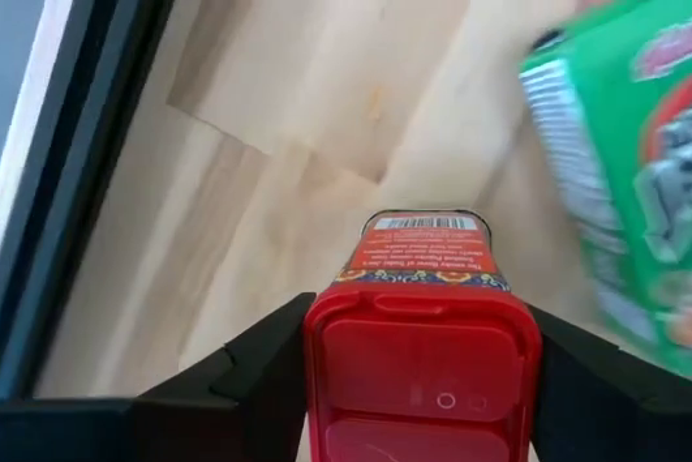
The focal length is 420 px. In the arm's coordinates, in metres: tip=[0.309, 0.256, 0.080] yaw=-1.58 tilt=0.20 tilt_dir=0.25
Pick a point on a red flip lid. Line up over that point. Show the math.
Red flip lid: pixel (421, 325)
Where the gripper would land: (408, 312)
Gap right in the picture ≈ 0.001 m
Gap up in the picture ≈ 0.008 m (measured in the arm's xy plane; from this camera angle, the point appears below the landing spot)
Picture right, in the arm's axes = (cos(yaw), sin(yaw)) = (cos(-1.58), sin(-1.58)) = (-0.009, -1.000)
Picture up, in the arm's axes = (-sin(yaw), cos(yaw)) = (1.000, -0.009)
Move = gap right · picture right + gap up · picture up = 0.001 · (-0.009, -1.000) + 0.008 · (1.000, -0.009) = (0.008, -0.001) m
Goal = tip + move = (0.309, 0.256) + (0.008, -0.001) = (0.317, 0.255) m
Length of the move = √(0.008² + (-0.001)²) = 0.008 m
Lined up to begin with (within 0.02 m)? 0.008 < 0.02, so yes
